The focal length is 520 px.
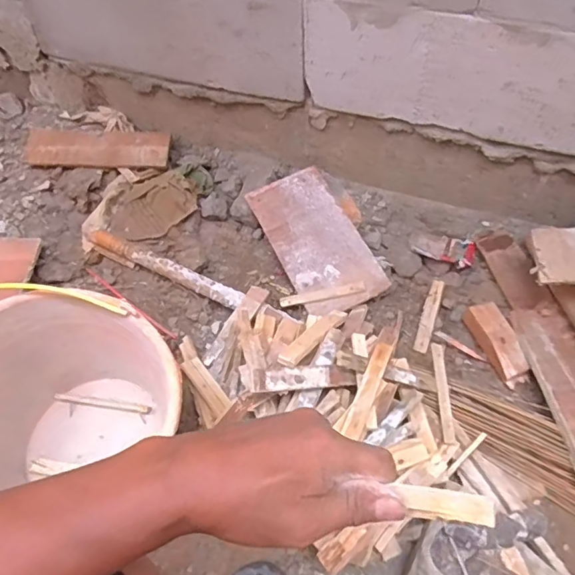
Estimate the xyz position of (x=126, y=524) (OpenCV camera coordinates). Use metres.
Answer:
(-0.081, 0.120, 0.261)

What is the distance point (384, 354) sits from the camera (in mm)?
767

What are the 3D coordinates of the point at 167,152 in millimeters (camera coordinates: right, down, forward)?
(-271, -306, 1171)

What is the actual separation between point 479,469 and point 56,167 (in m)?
1.073

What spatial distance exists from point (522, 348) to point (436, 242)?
0.273 m

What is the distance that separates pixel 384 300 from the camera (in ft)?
3.324

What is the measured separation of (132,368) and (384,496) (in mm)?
721

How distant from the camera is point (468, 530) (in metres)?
0.263

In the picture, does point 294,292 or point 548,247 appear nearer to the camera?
point 548,247

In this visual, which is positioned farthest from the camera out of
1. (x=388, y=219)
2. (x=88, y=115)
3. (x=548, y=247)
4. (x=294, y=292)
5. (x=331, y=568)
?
(x=88, y=115)

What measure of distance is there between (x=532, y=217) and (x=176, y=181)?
75.5 cm

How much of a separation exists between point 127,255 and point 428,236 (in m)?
0.626

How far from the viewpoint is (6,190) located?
1.169 meters

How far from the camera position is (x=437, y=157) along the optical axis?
1.055 m

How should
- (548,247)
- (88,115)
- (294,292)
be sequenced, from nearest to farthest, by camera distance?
(548,247) → (294,292) → (88,115)

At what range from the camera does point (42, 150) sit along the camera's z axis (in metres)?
1.177

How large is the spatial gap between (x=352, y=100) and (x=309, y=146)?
0.567ft

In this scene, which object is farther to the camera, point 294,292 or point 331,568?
point 294,292

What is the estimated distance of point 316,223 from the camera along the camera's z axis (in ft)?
3.428

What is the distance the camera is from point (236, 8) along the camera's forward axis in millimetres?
936

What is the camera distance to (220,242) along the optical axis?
1104mm

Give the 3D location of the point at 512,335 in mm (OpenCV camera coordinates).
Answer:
(403, 85, 927)
